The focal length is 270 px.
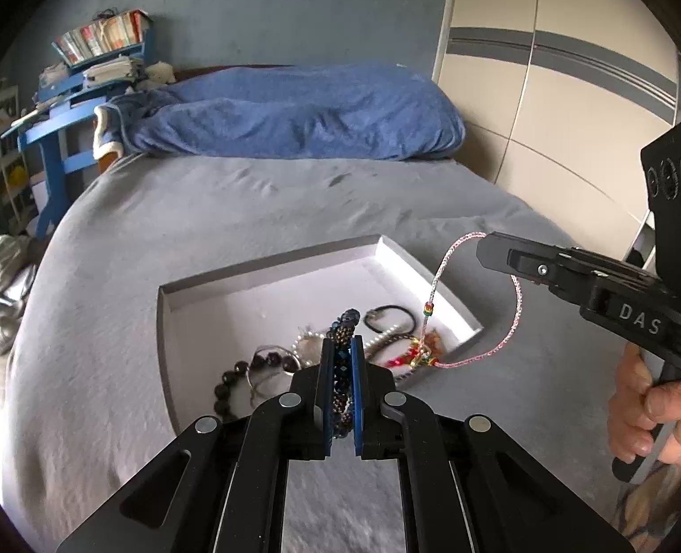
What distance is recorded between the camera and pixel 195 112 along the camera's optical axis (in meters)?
0.691

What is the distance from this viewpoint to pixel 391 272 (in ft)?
1.190

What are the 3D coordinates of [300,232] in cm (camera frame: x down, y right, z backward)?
(-7.0, -6.4, -43.0)

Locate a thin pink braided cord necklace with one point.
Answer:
(442, 271)

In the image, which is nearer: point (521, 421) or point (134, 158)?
point (521, 421)

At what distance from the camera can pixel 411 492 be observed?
4.8 cm

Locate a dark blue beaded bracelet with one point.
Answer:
(344,328)

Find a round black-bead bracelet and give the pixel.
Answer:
[229, 386]

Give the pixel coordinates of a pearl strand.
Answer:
(305, 336)

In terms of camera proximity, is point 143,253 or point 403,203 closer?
point 143,253

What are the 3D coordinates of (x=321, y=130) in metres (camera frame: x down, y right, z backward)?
(-0.496, -0.065, -0.836)

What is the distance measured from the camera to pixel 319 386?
84 mm

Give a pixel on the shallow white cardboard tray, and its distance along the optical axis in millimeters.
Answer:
(273,271), 311 millimeters

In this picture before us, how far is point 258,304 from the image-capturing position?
0.291 meters

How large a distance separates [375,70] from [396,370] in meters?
1.237

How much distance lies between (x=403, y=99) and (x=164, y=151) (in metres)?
0.869

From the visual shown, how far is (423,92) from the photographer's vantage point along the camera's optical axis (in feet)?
2.864

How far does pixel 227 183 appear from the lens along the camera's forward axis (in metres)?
0.555

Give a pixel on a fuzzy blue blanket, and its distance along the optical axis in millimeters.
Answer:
(300,115), 802 millimeters

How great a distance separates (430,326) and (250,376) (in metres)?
0.200

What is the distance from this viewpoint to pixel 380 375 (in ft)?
0.306

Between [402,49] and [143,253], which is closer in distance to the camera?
[143,253]

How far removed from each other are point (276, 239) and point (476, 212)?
1.633ft
